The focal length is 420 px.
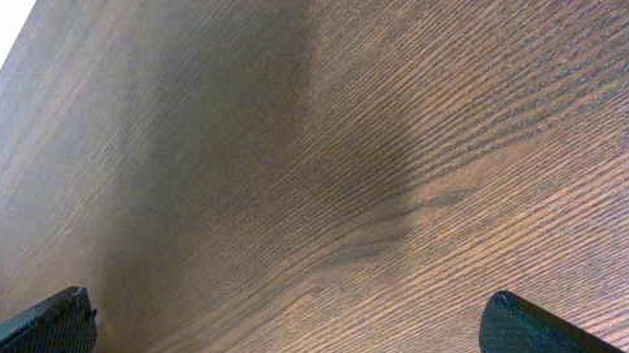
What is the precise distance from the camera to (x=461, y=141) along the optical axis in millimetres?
205

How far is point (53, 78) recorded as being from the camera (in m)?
0.407

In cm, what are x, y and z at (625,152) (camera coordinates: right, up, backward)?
(12.4, 1.0, -17.3)

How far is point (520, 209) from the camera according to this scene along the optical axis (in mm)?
192

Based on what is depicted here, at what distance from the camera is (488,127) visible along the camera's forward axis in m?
0.199

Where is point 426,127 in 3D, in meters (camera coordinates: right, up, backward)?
(0.056, 0.025, -0.213)

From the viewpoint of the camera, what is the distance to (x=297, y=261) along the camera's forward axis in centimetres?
25.3

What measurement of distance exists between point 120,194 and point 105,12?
0.167m

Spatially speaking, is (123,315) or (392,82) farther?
(123,315)

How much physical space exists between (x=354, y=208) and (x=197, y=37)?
0.174 m

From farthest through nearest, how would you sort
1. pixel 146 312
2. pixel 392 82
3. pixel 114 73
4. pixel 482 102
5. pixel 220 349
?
pixel 114 73
pixel 146 312
pixel 220 349
pixel 392 82
pixel 482 102

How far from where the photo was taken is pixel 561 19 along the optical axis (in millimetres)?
183

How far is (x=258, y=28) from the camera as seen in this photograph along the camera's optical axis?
26.9cm

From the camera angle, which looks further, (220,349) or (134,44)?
(134,44)

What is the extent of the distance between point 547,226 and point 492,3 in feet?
0.344

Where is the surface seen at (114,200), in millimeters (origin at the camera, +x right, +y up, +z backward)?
(-172, -21, -350)

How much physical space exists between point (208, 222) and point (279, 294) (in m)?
0.074

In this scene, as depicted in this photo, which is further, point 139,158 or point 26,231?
point 26,231

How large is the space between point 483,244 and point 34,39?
486 millimetres

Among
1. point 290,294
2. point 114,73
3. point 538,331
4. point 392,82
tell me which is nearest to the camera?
point 538,331

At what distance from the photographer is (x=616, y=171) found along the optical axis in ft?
0.572

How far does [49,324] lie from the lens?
75 millimetres

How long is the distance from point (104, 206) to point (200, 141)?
131mm
